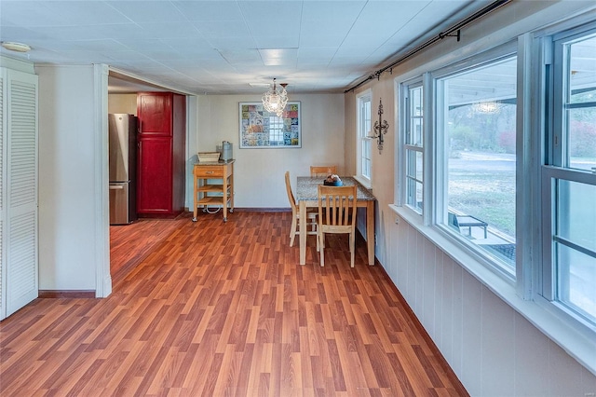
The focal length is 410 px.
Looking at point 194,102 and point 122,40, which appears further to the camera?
point 194,102

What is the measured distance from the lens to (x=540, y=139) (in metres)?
1.62

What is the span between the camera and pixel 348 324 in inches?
123

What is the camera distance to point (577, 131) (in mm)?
1479

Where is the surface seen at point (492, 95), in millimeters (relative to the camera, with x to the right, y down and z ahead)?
(1054, -558, 2232)

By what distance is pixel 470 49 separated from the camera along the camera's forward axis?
2197mm

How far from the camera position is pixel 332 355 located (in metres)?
2.67

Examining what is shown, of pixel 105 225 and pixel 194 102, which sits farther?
pixel 194 102

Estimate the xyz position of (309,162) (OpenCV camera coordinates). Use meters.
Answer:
(0.22, -0.67, 7.65)

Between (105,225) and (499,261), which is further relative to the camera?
(105,225)

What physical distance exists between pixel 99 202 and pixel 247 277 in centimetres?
157

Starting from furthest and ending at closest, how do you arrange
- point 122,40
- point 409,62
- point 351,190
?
point 351,190 > point 409,62 > point 122,40

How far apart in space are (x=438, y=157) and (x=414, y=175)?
601mm

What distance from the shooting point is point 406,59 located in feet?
11.3

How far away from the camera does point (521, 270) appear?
5.66 ft

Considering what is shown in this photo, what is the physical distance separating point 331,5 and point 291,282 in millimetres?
2678

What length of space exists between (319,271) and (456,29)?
2.76 metres

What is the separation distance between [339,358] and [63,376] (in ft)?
5.44

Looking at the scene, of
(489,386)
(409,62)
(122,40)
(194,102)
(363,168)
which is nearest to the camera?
(489,386)

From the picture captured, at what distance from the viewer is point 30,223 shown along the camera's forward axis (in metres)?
3.50

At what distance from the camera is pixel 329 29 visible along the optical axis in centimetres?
257

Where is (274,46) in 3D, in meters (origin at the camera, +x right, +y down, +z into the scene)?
(-0.18, -1.14, 3.08)

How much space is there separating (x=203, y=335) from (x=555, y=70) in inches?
103
